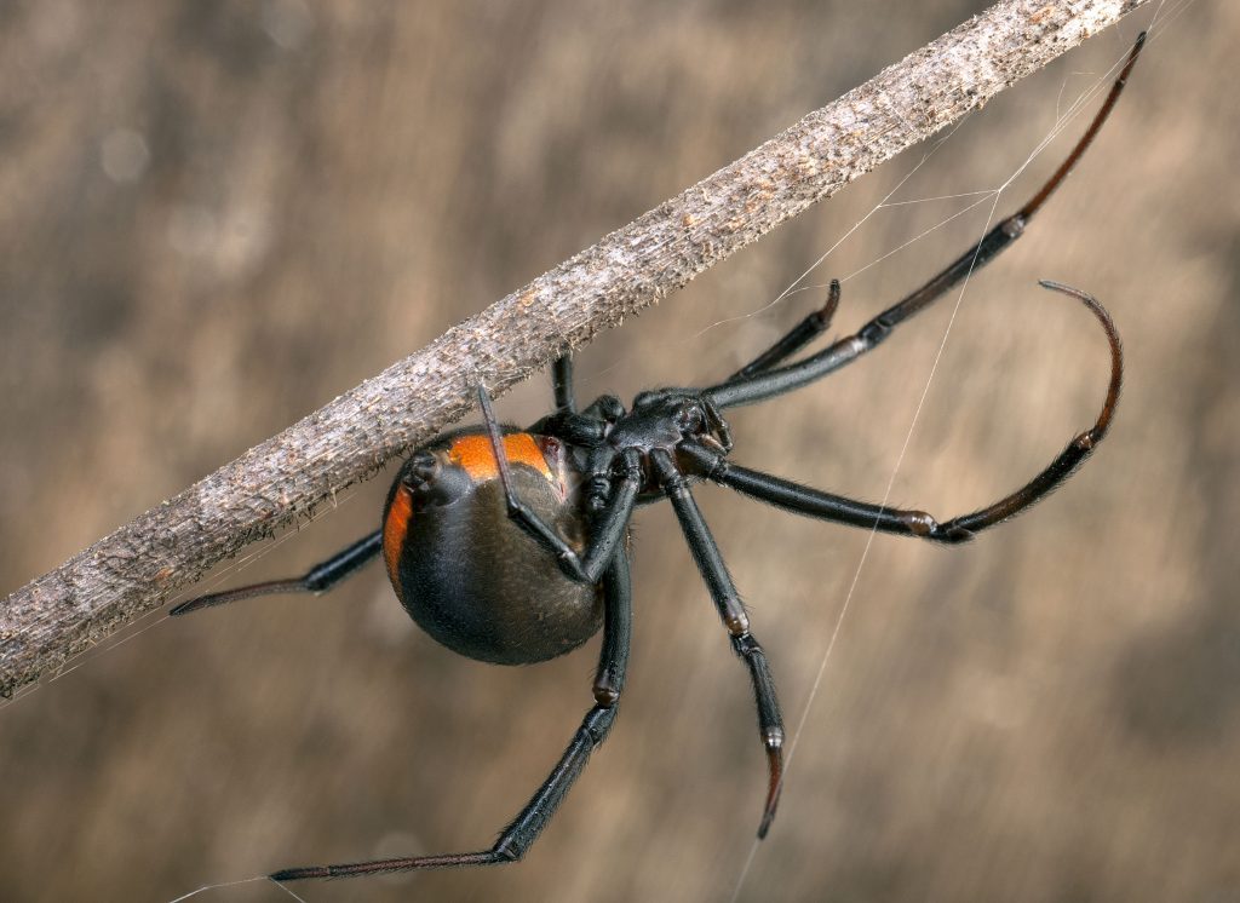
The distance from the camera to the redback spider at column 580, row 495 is 4 cm.
